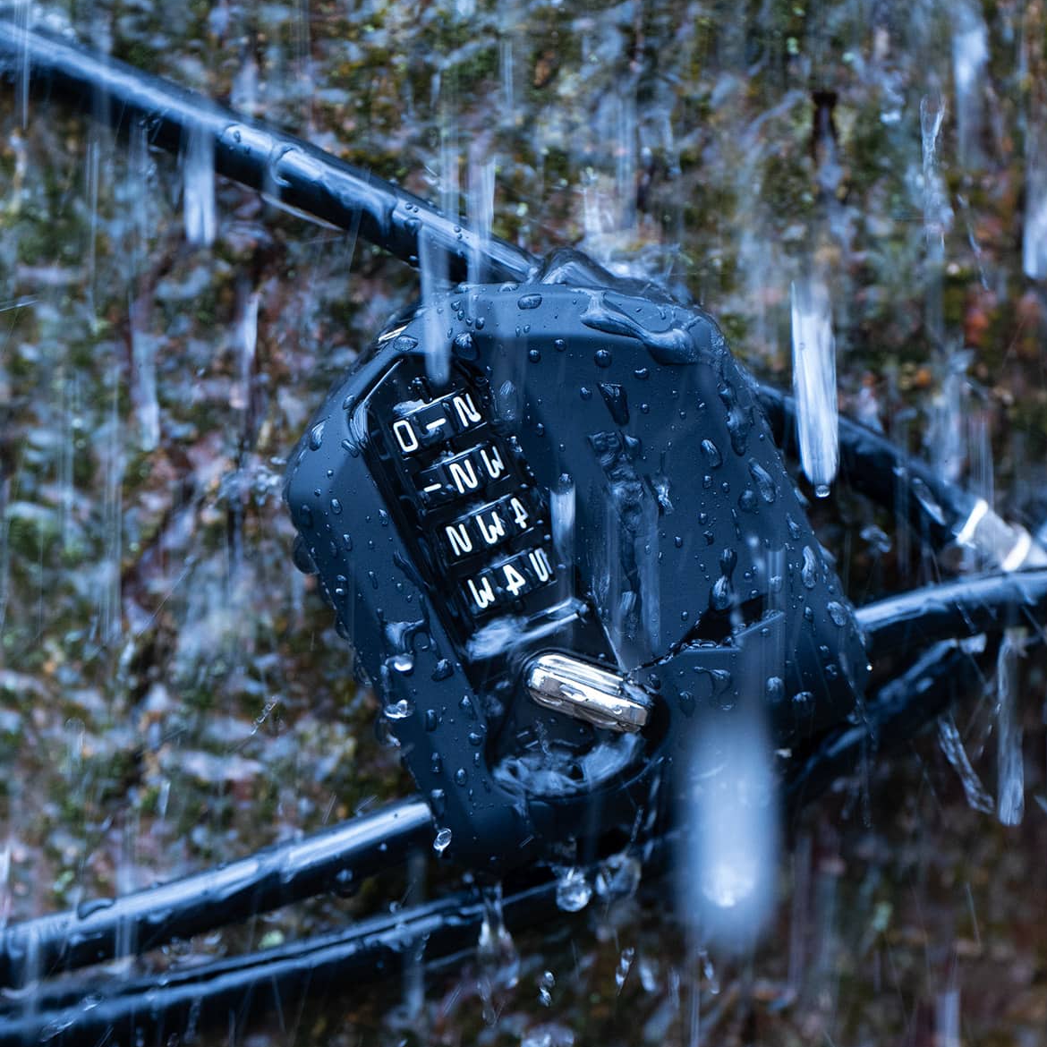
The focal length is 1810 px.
<question>How far is the metal cable tip from me, looking through this camera, in meters? Answer in JSON.</question>
<answer>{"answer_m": 0.226}</answer>
<question>Tell me how far into the scene the silver metal latch sits, measured from the camera. Give it in meters. Answer in JSON.</question>
<answer>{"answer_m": 0.202}</answer>
<question>how far away is the wet black plastic housing from the camera in this shot
Give it in meters. Answer in JSON.</question>
<answer>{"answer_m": 0.204}</answer>
